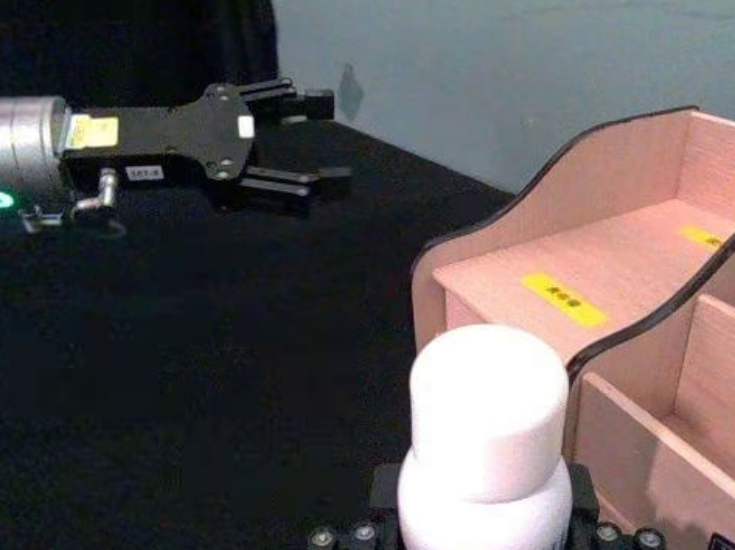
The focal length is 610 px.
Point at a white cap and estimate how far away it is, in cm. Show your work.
Position in the image: (485, 386)
Endpoints: (489, 325), (489, 502)
Size in pixels = 502 - 325 = 177 px
Actual size ~ 3.7 cm
Depth = focal length * actual size / size in pixels = 610 * 3.7 / 177 = 12.8 cm
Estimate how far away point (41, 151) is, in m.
0.308
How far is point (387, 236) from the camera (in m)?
0.531
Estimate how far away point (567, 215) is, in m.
0.336
